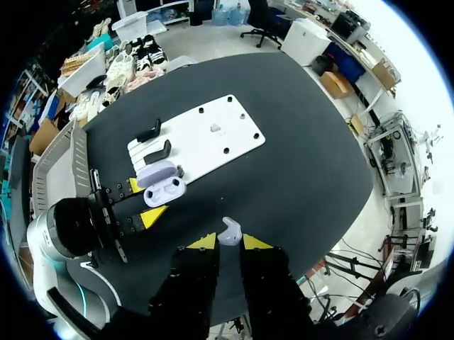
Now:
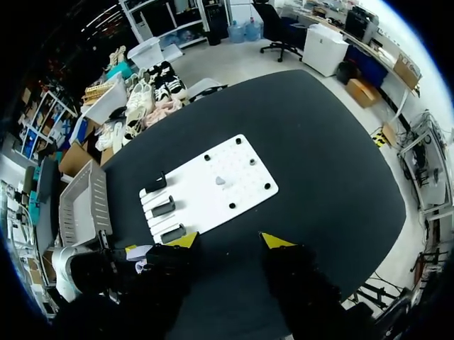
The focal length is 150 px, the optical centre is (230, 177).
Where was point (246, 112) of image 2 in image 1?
[235, 78]
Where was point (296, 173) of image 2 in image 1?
[280, 129]
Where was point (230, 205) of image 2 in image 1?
[225, 150]
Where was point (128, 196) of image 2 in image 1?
[112, 153]
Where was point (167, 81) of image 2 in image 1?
[150, 52]
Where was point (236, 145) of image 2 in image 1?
[228, 102]
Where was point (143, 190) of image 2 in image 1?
[134, 140]
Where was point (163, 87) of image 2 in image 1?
[146, 58]
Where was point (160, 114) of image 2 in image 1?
[142, 81]
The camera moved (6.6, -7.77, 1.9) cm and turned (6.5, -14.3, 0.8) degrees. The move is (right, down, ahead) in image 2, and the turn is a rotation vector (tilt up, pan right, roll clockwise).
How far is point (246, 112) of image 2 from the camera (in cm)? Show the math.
Same point in image 1: (235, 78)
Lens distortion: too large to triangulate
Depth by eye ≈ 37.3 cm
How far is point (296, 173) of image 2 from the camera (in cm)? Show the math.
Same point in image 1: (280, 129)
Lens distortion: too large to triangulate
Depth by eye ≈ 30.7 cm
